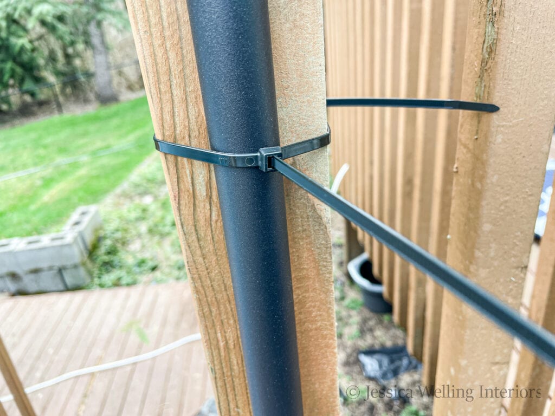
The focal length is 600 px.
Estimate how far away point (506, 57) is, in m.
1.333
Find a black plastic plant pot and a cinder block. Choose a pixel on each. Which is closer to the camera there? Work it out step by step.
Black plastic plant pot: at (368, 284), depth ≈ 295.3 cm
Cinder block: at (50, 251), depth ≈ 326.4 cm
Depths: 295.3 < 326.4
Answer: black plastic plant pot
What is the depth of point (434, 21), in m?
1.984
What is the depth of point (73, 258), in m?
3.318
